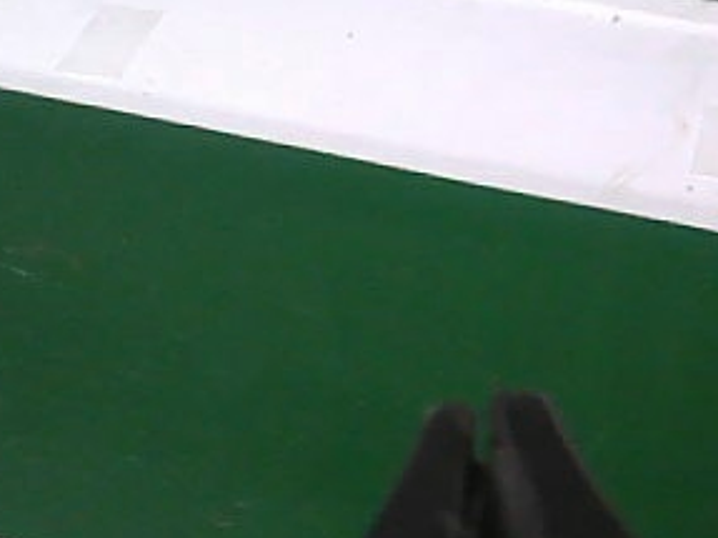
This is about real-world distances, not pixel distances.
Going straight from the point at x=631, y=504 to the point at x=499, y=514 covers 23.2 centimetres.
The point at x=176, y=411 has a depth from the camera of 34.6 centimetres.
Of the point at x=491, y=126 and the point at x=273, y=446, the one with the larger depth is the point at x=491, y=126.
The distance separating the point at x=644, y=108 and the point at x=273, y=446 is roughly 24.1 centimetres.
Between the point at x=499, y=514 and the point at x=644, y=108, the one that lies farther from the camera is the point at x=644, y=108.
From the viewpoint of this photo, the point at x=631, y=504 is 31.3 centimetres away.
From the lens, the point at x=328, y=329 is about 35.7 centimetres away.
